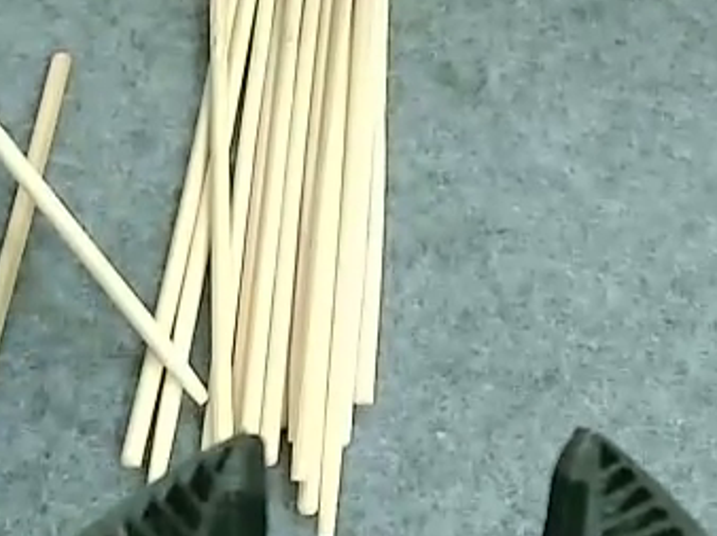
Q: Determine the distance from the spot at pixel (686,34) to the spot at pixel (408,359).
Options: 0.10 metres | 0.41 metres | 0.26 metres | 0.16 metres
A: 0.16 metres
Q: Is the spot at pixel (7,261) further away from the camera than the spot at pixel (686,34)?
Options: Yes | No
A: No
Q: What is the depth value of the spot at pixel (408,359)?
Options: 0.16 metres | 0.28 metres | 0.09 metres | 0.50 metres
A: 0.28 metres
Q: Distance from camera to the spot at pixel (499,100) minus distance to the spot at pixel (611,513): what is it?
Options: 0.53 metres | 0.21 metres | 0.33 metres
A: 0.21 metres
